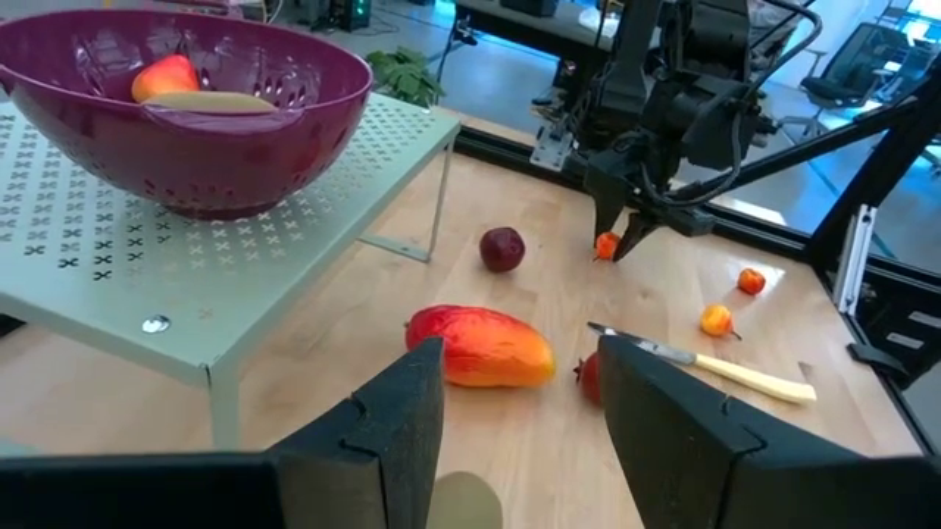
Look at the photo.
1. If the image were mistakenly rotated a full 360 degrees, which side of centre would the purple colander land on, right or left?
Left.
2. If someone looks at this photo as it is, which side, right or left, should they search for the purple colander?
Left.
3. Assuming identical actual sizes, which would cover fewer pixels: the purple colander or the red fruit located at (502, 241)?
The red fruit.
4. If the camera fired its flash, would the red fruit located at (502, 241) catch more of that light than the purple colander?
No.
